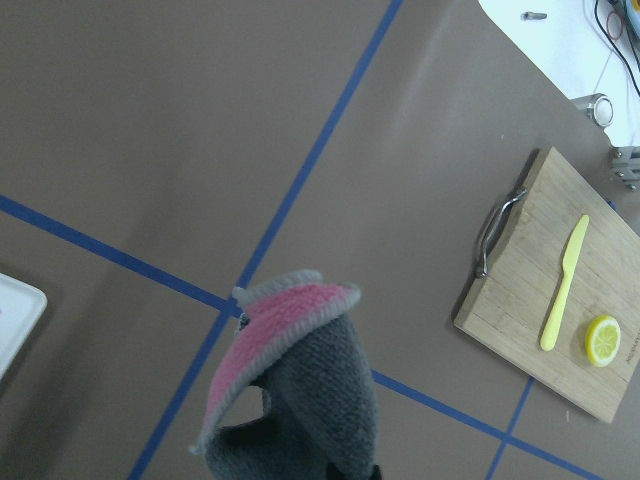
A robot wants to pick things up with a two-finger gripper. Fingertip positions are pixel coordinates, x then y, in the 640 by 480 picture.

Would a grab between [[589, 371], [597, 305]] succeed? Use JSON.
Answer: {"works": true}

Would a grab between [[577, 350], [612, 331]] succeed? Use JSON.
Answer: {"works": true}

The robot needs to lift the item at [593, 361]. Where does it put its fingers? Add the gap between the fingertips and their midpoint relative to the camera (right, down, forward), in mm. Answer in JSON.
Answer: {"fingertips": [[586, 371], [603, 306]], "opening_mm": 87, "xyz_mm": [355, 124, 599]}

